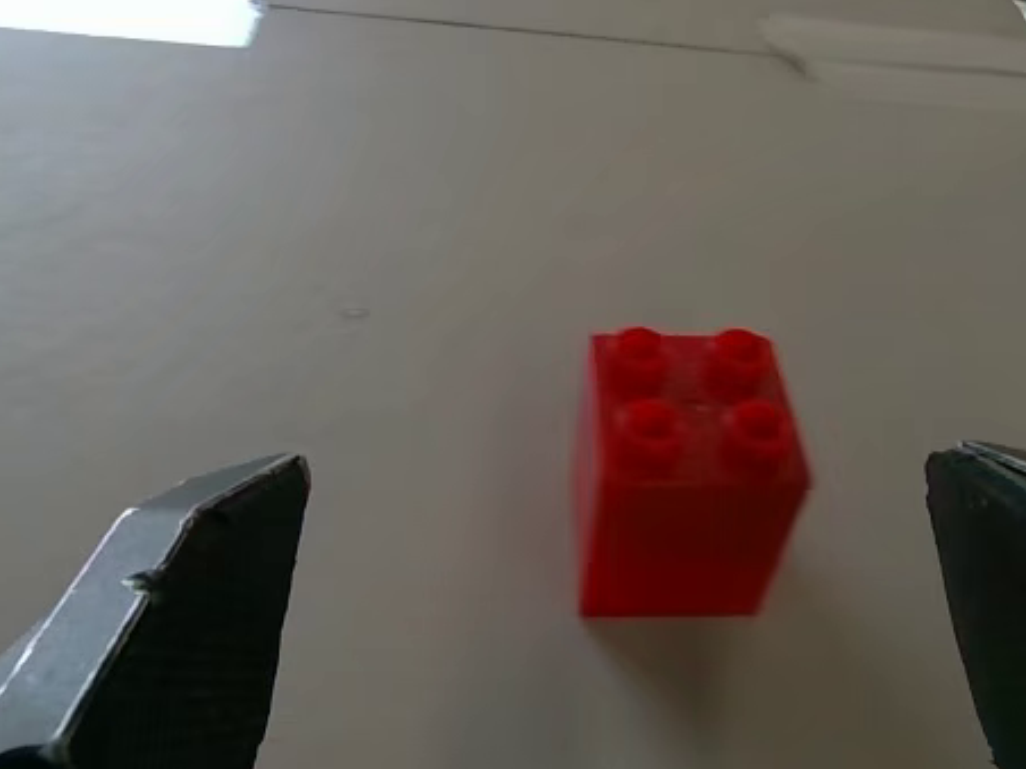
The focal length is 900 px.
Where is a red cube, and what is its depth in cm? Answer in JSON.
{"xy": [688, 470], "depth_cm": 12.9}
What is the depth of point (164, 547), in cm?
6.9
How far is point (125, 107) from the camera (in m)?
0.257
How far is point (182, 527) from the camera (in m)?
0.071
